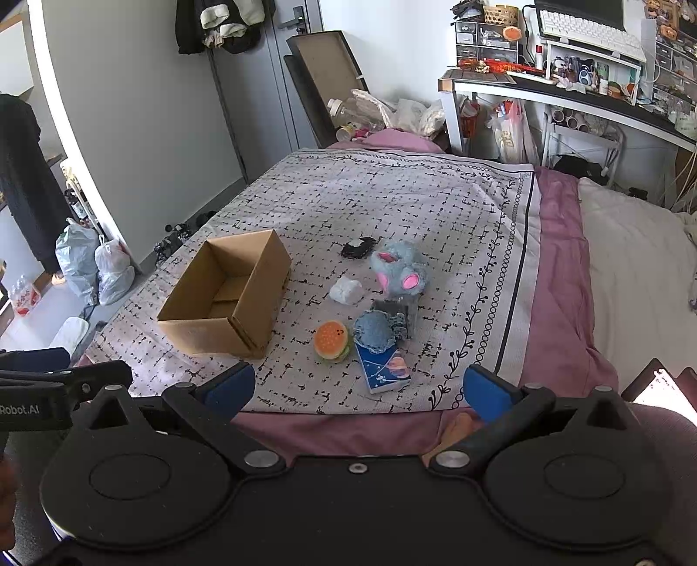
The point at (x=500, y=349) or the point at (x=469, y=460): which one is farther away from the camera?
The point at (x=500, y=349), by depth.
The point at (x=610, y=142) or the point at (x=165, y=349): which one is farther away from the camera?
The point at (x=610, y=142), by depth.
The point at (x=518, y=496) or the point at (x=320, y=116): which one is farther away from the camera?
The point at (x=320, y=116), by depth.
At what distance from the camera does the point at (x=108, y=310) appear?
Around 1290 mm.
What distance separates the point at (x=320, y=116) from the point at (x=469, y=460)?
Around 1197 mm, point to point.
